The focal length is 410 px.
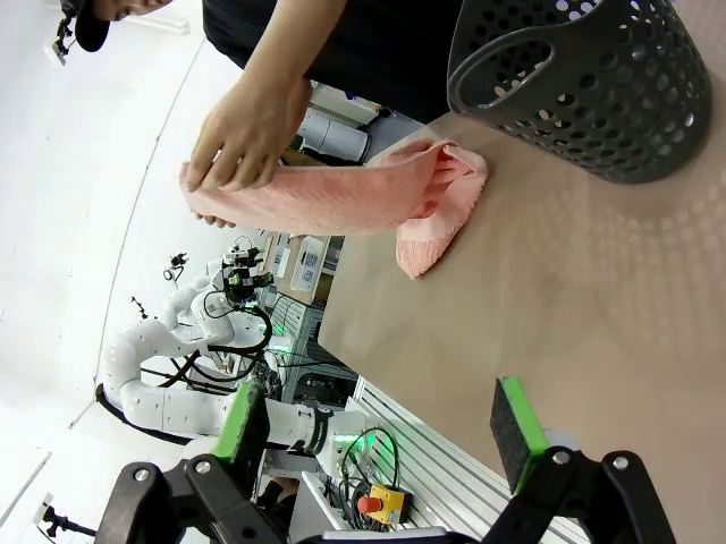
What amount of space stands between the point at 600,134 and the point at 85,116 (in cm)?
471.4

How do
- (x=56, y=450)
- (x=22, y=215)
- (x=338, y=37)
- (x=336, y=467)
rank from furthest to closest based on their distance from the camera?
(x=22, y=215), (x=56, y=450), (x=336, y=467), (x=338, y=37)

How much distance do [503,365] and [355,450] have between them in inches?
26.17

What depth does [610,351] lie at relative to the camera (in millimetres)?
347

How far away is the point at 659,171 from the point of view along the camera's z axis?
310 mm

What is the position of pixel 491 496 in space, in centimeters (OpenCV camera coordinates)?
(21.0, 36.0, 59.4)

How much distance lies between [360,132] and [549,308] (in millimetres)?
3897

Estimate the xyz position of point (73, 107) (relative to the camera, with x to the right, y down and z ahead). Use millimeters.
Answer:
(-3110, -1844, 3321)

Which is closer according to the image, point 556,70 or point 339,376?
point 556,70

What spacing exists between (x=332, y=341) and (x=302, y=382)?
131.3cm

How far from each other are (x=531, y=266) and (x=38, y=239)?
4.702 meters

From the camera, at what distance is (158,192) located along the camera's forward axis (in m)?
3.826

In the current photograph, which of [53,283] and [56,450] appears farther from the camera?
[53,283]

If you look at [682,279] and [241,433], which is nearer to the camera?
[241,433]

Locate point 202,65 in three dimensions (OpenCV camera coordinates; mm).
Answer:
(-1755, -2325, 3791)

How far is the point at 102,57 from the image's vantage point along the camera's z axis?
11.014 feet

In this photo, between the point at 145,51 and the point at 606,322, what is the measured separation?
4821 millimetres

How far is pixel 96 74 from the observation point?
3.365m

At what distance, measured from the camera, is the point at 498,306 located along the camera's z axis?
52.8 cm

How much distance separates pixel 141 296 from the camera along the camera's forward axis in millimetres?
3884

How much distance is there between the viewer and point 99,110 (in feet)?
11.308

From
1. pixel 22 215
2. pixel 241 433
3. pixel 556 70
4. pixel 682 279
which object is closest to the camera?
pixel 241 433

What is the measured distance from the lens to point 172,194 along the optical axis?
12.741 feet
